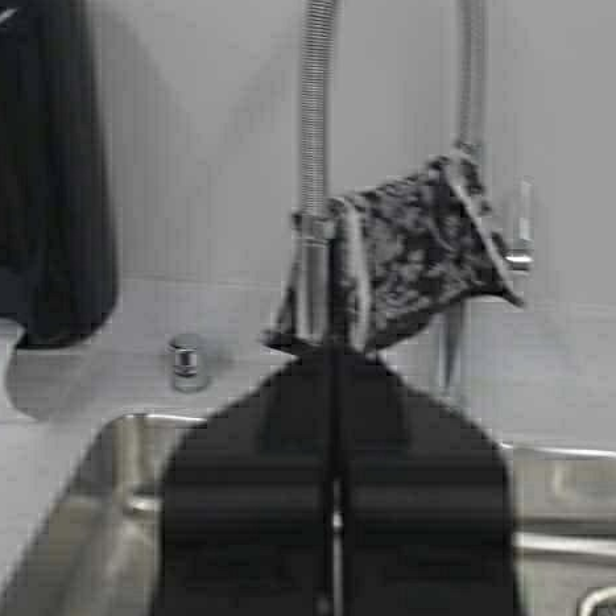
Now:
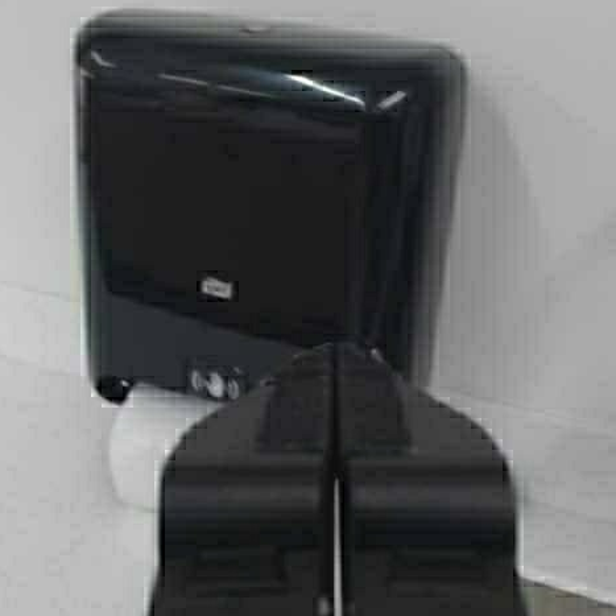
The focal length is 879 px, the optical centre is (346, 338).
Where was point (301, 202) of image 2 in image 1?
out of view
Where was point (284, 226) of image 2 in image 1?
out of view
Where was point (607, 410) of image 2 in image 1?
[274, 271]
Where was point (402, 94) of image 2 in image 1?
[13, 9]
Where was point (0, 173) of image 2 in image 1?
out of view
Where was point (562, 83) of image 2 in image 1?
out of view
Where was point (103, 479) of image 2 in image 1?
out of view
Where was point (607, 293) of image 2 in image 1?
[251, 170]
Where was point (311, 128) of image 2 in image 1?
out of view
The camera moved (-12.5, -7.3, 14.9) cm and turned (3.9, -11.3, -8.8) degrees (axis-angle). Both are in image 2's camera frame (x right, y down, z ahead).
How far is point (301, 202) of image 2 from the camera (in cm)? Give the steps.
Match in image 1: out of view, so can't triangulate
Estimated depth ≈ 63.7 cm
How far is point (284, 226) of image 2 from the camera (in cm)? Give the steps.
Match in image 1: out of view, so can't triangulate
Estimated depth ≈ 64.9 cm
